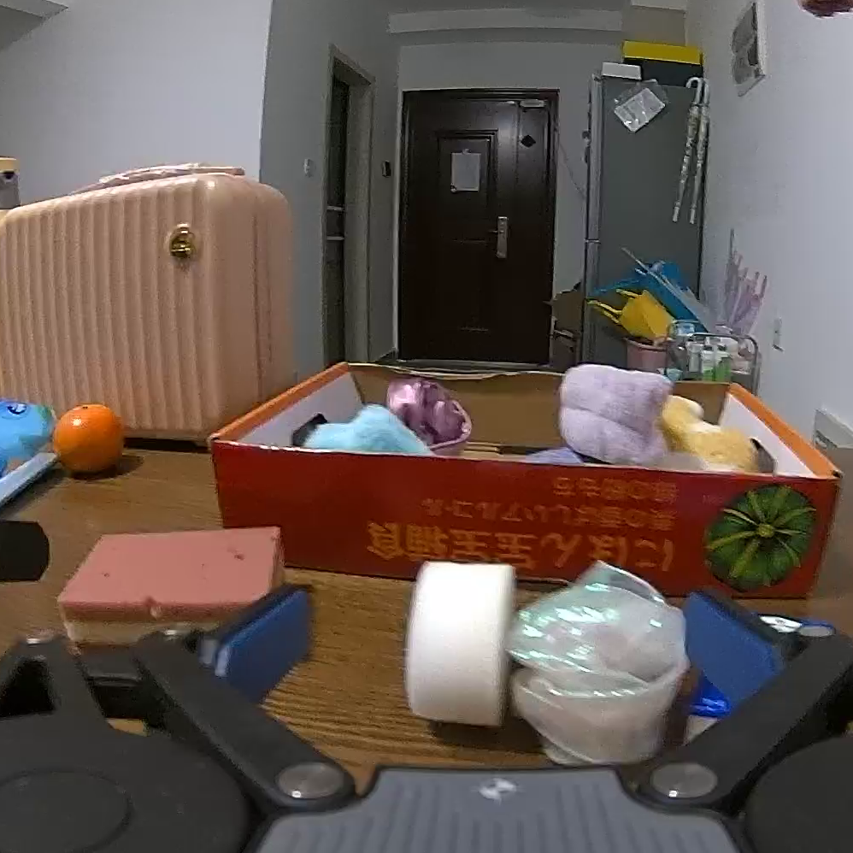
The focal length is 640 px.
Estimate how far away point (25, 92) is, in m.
2.38
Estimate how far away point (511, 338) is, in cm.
491.6
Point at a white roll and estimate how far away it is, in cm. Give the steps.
Position in the image: (462, 604)
Edge pixels: (406, 638), (505, 646)
Apparent size = √((505 − 406)² + (646 − 638)²) = 99 px
True size ≈ 3.4 cm
Distance = focal length × true size ÷ apparent size = 640 × 3.4 ÷ 99 = 22.0 cm
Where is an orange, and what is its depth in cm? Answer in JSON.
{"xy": [87, 438], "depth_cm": 43.6}
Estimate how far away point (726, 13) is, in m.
2.15
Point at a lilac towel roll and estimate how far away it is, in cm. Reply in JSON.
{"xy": [609, 408], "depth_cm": 34.7}
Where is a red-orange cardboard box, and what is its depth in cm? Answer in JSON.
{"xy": [349, 512], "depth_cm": 31.8}
